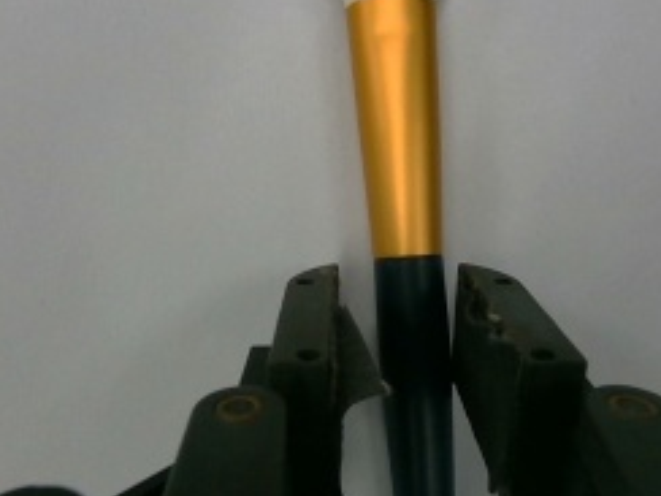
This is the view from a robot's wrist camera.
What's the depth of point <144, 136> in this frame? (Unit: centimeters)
11.7
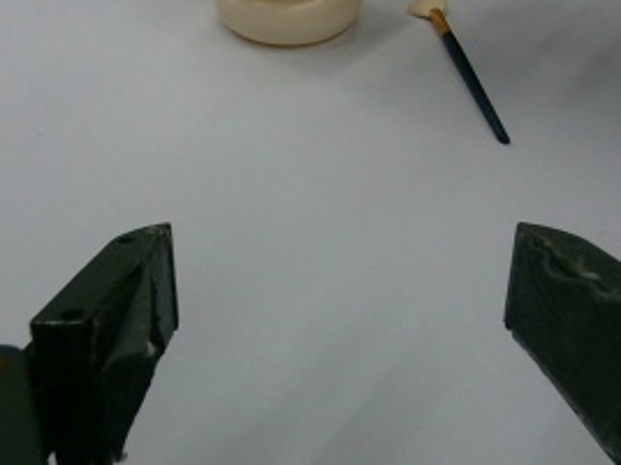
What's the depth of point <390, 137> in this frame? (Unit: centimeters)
27.6
